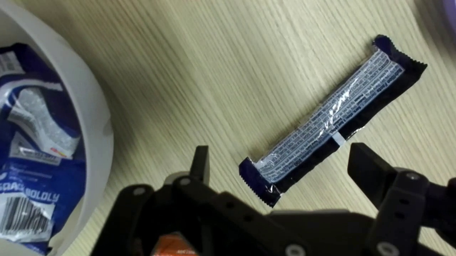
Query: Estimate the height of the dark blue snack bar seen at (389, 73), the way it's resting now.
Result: 2.2 centimeters
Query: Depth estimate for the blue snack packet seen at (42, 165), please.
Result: 19.0 centimeters
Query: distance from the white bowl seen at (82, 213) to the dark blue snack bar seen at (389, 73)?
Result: 22.5 centimeters
